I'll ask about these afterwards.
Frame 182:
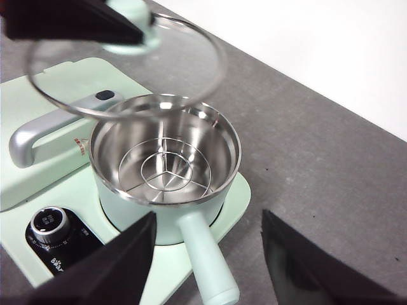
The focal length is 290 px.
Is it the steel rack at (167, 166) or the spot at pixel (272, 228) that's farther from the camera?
The steel rack at (167, 166).
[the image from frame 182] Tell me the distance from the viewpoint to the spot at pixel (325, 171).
0.502 meters.
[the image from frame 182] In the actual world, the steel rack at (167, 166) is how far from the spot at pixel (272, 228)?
0.266 meters.
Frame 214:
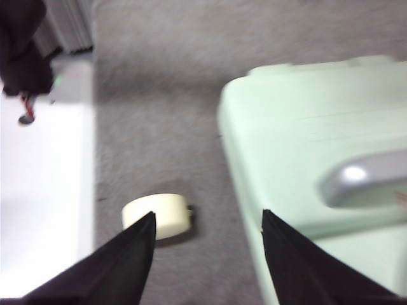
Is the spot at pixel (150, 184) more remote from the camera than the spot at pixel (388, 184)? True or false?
True.
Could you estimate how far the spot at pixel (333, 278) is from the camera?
0.073 meters.
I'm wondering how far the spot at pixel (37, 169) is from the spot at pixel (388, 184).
0.340 meters.
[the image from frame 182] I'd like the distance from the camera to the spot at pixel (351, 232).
0.428 meters.
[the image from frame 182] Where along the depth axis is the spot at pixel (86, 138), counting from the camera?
0.348 meters.
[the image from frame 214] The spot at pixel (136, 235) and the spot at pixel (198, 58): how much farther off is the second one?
0.335 meters.
